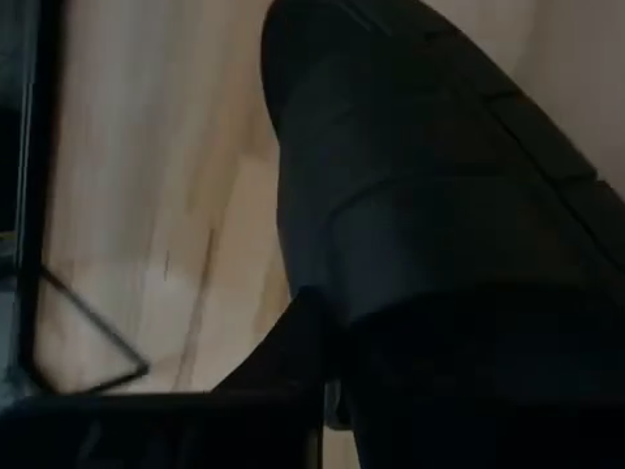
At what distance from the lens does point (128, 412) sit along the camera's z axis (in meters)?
0.03

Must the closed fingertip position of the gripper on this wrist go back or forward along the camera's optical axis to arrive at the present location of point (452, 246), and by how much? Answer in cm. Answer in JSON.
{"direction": "back", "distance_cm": 3.0}

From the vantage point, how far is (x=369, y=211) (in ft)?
0.30

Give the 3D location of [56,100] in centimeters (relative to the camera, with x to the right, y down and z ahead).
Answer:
(-24.0, -12.5, 38.1)

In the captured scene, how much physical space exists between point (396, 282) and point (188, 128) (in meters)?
0.24

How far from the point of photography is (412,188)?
3.51 inches

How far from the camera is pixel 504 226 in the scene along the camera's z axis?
83mm

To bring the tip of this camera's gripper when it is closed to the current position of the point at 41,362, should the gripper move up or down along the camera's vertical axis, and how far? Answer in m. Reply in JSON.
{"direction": "down", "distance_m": 0.126}

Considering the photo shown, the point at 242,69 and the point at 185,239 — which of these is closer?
the point at 242,69

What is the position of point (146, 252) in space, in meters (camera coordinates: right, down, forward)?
(-0.129, 0.014, 0.321)

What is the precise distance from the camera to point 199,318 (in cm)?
29.1

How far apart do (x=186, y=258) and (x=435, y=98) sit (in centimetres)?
22.8

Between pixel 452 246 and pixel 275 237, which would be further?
pixel 275 237

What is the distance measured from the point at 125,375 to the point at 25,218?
0.20 m

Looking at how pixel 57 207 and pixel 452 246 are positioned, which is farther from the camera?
pixel 57 207

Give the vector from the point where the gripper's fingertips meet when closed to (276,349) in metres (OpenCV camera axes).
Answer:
(-0.010, -0.001, -0.039)

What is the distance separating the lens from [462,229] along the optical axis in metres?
0.08

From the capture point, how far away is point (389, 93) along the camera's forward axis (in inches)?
4.26

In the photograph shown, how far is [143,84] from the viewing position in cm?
30.2

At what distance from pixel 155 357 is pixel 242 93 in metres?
0.21

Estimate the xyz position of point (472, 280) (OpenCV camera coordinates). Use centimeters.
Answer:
(2.8, 0.8, 7.5)

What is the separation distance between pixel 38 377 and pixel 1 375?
44 millimetres

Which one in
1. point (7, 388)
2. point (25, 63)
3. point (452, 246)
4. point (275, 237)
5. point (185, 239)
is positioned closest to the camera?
point (452, 246)

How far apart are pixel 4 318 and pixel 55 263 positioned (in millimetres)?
101

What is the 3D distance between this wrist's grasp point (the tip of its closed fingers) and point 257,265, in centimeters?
15.1

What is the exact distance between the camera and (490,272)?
76 millimetres

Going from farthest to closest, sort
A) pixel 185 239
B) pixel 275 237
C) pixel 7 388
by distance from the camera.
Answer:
pixel 7 388
pixel 185 239
pixel 275 237
